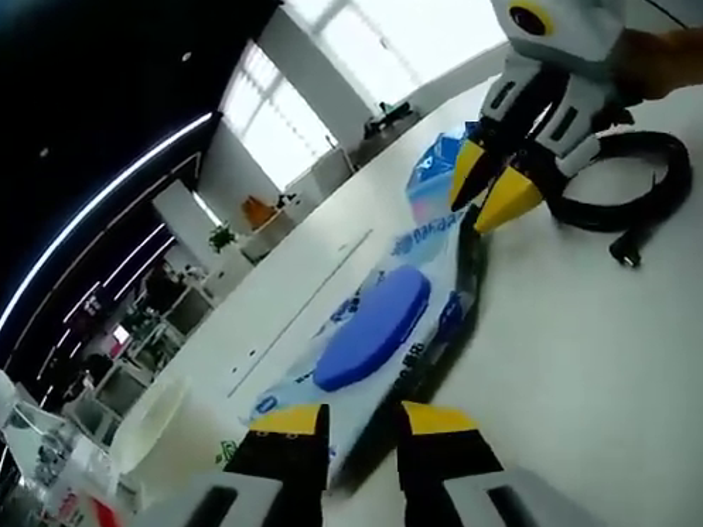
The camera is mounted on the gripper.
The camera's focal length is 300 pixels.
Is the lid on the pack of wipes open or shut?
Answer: The lid is shut.
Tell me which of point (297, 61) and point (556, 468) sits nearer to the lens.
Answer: point (556, 468)
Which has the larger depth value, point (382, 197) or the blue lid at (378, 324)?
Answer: point (382, 197)
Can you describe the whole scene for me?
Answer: A tilted view shows a white tabletop with a pack of wipes, a coiled black cable and some other items on it, while yellow-tipped black gripper jaws reach in from the bottom edge and another gripper appears at the upper right. Behind the table is a large office-like room with bright windows, a dark ceiling with strip lights, and desks in the distance.
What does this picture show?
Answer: It shows two robotic grippers with yellow tips around a soft plastic pack on a white table in an office-like room.
